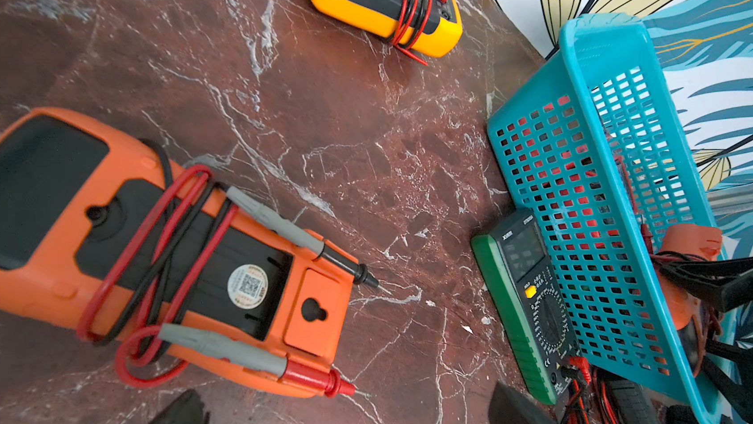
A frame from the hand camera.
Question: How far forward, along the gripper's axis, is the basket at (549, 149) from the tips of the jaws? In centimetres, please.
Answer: 22.8

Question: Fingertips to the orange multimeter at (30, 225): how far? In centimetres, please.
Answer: 12.7

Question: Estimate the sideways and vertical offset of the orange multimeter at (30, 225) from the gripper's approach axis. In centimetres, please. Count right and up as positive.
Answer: -11.5, 4.1

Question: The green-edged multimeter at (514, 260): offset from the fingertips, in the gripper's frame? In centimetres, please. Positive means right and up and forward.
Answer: 15.8, -6.5, 18.0

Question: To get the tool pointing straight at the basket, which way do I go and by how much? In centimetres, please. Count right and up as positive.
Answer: 19.4, 2.3

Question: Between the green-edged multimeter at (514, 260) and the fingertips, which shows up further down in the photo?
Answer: the fingertips

